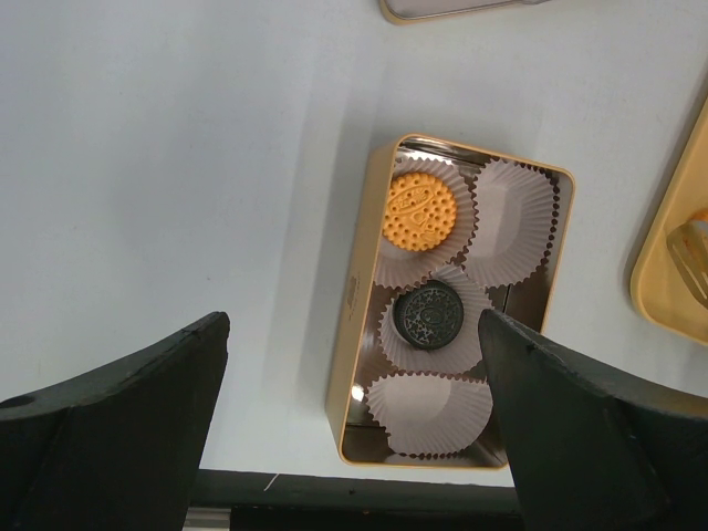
[request] I want a half-size crop that excludes the part of the yellow tray near [662, 298]. Which half do I discard, left or right?
[reply] Right
[request] If the picture were mirrored top-to-bottom, would the black cookie near [428, 314] then sit nearer the bottom edge than the orange cookie near [422, 207]?
[reply] No
[request] If the black cookie near [428, 314] were moved to the opposite side of the gripper, would it then be to the left of the gripper from the camera's view?
[reply] Yes
[request] If the photo is rotated 90 degrees clockwise, which ends up farther left: the orange cookie near [422, 207] or the black cookie near [428, 314]?
[reply] The black cookie
[request] Which edge of the image, left or right, is the orange cookie near [422, 207] closer to than the gripper is?
[reply] Right
